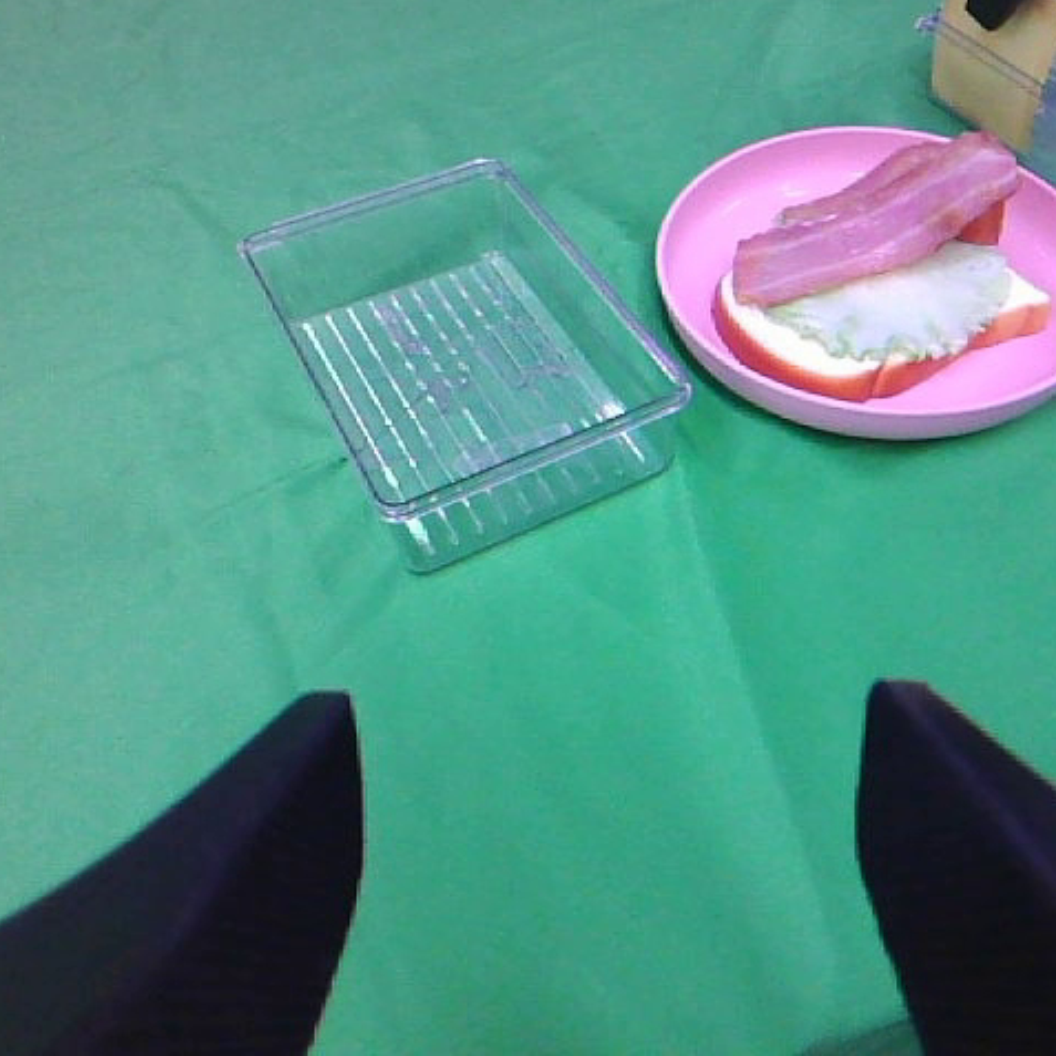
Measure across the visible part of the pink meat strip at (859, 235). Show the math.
Physical span ~ 14.5 cm
Endpoints: (737, 295), (1015, 160)
Span in the image = sqrt((1015 - 737)**2 + (295 - 160)**2) = 309 px
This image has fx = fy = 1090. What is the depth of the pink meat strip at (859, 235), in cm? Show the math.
Depth = focal length * physical span / span in the image = 1090 * 14.5 / 309 = 51.1 cm
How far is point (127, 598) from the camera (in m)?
0.433
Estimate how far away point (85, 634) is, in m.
0.423
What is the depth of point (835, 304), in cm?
49.9
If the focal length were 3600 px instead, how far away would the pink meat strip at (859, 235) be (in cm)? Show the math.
Depth = focal length * physical span / span in the image = 3600 * 14.5 / 309 = 168.9 cm
